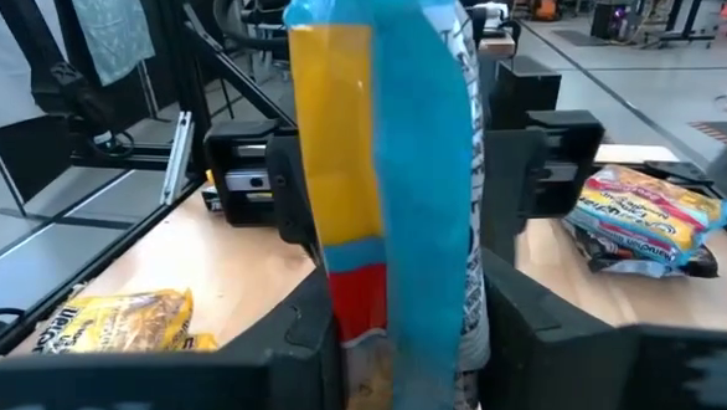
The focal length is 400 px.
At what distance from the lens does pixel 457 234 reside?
0.209 feet

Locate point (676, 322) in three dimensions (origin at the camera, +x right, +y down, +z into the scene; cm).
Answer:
(27.6, 10.3, 36.2)

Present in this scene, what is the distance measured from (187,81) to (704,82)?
4478 mm

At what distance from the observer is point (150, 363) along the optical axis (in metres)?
0.04

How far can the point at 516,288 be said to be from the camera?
8.0 centimetres

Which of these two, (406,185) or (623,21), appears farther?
(623,21)

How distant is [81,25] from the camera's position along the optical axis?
2.53m

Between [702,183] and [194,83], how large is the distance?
2.329ft

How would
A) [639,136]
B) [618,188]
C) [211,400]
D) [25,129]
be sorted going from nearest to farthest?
[211,400] → [618,188] → [25,129] → [639,136]

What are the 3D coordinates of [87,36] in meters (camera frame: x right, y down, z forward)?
(-1.830, -1.114, 2.588)

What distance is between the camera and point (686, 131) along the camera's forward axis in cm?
270.5

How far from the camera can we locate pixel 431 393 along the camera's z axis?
2.94 inches

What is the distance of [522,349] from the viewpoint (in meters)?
0.06

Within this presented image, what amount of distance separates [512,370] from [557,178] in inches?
6.48

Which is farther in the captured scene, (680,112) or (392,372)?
(680,112)

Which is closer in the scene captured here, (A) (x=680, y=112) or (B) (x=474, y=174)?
(B) (x=474, y=174)

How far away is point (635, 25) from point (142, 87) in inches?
206.75

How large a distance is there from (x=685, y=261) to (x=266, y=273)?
406mm

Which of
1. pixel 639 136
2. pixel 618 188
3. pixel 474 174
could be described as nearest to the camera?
pixel 474 174

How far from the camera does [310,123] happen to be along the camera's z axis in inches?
2.49

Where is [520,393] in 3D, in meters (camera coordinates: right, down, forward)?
(0.025, 0.030, 0.064)

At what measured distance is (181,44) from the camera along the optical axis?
56.0 centimetres

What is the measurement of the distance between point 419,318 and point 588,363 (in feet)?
0.09
